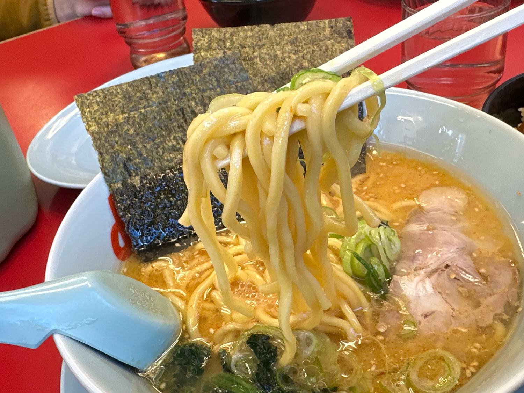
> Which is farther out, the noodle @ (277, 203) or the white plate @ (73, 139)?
white plate
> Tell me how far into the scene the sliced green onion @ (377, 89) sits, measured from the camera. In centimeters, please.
25.2
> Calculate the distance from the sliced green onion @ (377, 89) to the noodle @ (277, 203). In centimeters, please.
5.7
